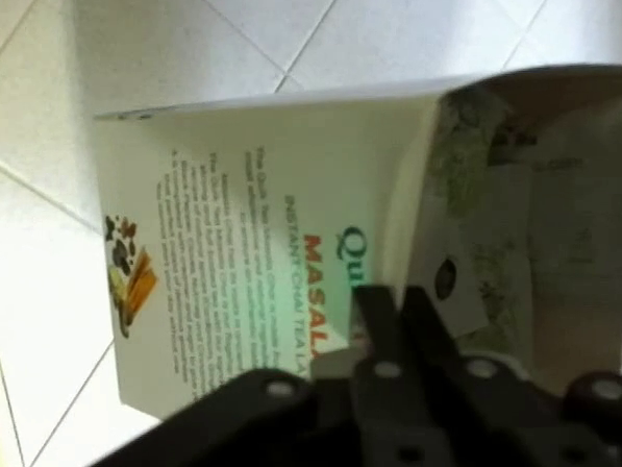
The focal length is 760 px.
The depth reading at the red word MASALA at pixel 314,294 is 7 inches.
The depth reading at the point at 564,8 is 18 inches.
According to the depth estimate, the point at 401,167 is 6 inches from the camera.
